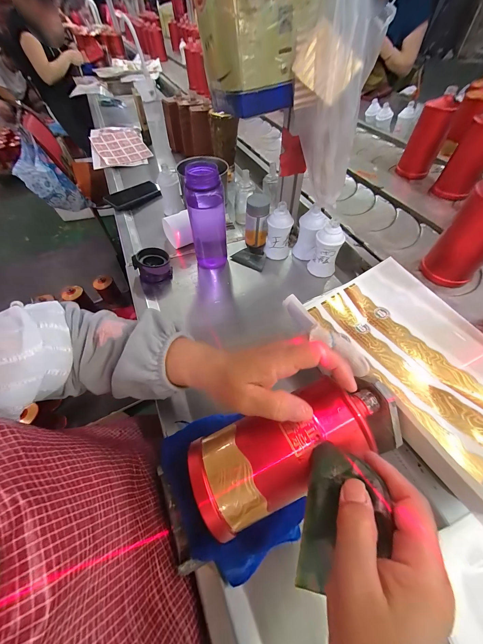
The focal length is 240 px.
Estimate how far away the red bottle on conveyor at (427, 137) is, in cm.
67.6
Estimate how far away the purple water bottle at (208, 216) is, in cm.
50.3
